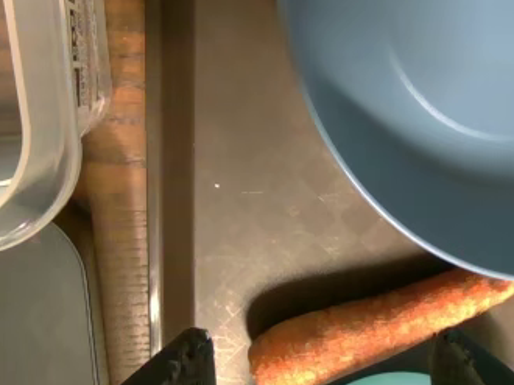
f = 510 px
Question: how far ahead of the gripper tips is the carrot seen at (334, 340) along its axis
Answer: 68 mm

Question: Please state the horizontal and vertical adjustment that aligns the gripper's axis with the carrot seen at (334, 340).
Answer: 6 mm right, 62 mm down

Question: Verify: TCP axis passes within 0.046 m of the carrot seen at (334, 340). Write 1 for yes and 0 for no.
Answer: 0

